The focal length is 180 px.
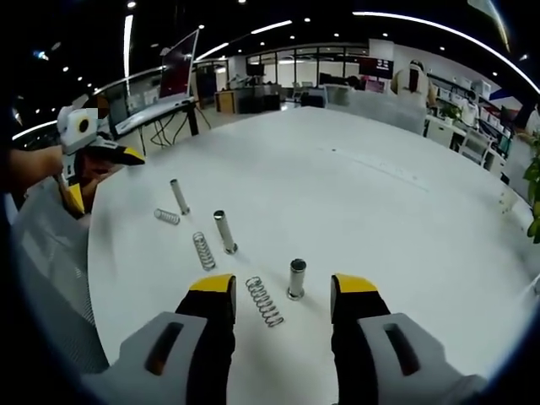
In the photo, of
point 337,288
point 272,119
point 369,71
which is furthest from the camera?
point 369,71

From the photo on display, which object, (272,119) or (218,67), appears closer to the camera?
(272,119)

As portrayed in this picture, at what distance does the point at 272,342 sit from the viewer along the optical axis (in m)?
0.120

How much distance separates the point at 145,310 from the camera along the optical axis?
12.8cm

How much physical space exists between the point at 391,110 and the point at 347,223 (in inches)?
38.18

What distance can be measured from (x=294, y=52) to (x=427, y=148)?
19.116 feet

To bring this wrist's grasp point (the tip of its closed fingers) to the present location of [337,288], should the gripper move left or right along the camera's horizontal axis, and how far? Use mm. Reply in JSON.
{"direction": "right", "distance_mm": 28}

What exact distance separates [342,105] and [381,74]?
1.381 m

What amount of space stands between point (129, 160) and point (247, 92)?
498.7cm

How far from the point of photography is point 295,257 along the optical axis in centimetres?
19.6

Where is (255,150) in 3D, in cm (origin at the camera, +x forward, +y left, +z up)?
(45.0, 5.6, 12.4)

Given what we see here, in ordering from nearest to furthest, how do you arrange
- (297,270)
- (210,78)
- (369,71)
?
(297,270) → (369,71) → (210,78)

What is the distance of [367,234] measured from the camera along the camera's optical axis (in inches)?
8.56

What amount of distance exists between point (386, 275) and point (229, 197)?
0.851ft

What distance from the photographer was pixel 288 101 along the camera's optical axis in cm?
508.1

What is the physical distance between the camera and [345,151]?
443 mm

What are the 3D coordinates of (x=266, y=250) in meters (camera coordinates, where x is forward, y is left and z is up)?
(0.206, 0.013, -0.061)

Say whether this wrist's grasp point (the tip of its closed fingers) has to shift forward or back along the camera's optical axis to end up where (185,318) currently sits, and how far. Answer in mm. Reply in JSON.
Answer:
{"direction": "back", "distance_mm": 68}

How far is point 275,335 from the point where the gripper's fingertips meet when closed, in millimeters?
61

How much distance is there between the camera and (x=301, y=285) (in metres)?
0.144

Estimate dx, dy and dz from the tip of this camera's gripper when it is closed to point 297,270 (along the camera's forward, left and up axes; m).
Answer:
(0.001, -0.011, 0.008)

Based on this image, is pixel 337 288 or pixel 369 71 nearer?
pixel 337 288

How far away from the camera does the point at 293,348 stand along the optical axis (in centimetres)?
11.4

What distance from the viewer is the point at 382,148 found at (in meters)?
0.476

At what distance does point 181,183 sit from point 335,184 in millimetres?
305

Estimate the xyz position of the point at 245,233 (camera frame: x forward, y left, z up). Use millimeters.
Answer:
(228, 41, -45)

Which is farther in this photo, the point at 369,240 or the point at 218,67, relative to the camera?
the point at 218,67
